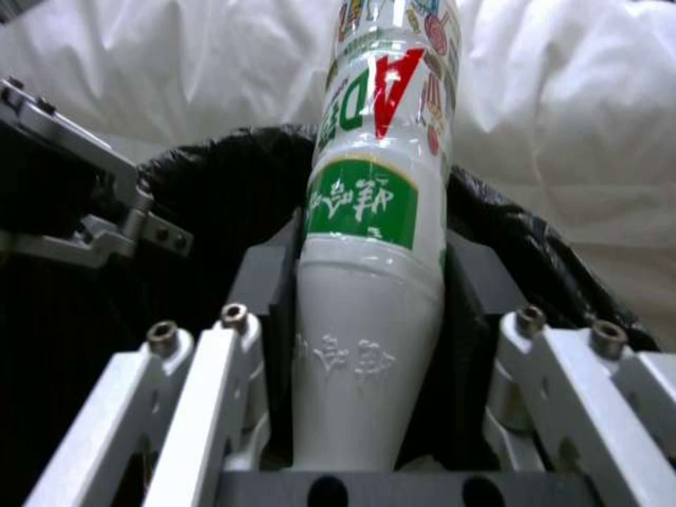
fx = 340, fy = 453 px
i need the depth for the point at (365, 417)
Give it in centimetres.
9.4 centimetres.
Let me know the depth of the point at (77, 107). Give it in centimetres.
30.9 centimetres.
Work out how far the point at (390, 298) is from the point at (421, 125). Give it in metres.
0.045 metres.
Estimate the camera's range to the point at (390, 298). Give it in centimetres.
9.5 centimetres.
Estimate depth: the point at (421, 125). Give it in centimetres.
11.1 centimetres.
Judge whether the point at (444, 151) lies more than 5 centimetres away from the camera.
Yes.
